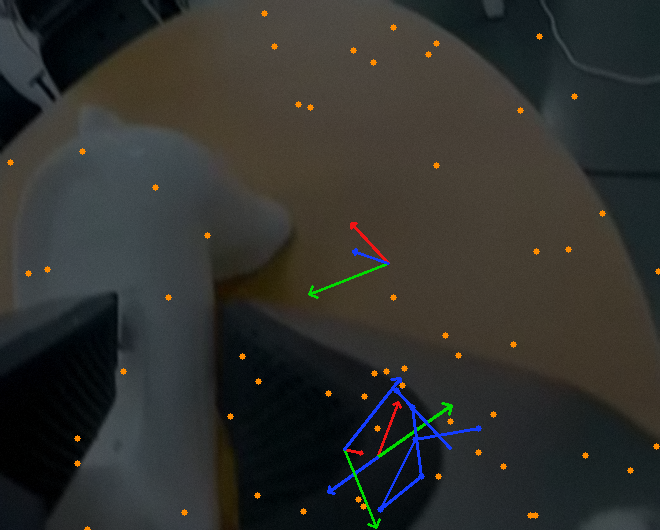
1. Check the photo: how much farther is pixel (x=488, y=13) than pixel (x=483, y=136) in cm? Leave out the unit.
99.4
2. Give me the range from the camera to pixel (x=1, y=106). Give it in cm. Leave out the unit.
153.2
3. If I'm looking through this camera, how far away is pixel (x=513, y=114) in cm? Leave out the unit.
18.2
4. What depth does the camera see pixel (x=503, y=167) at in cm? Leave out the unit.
17.1
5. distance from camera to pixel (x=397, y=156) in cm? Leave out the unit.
19.6
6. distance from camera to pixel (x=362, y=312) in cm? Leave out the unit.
16.8
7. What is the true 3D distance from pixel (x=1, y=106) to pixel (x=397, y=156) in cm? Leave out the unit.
249.4
